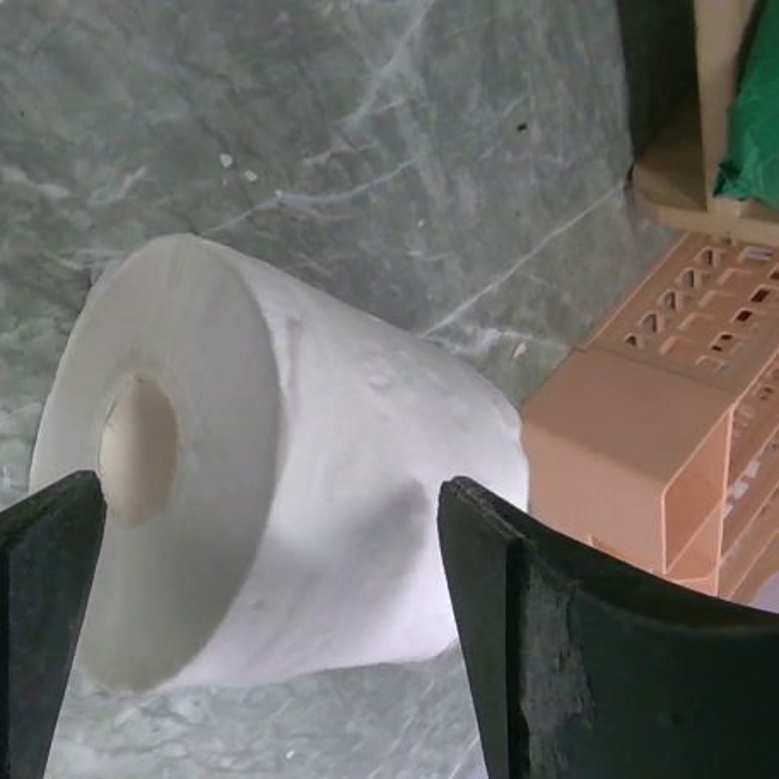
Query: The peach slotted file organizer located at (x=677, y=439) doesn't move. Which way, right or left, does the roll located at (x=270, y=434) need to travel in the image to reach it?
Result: right
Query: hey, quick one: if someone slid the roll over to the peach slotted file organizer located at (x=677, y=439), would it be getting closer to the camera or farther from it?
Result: farther
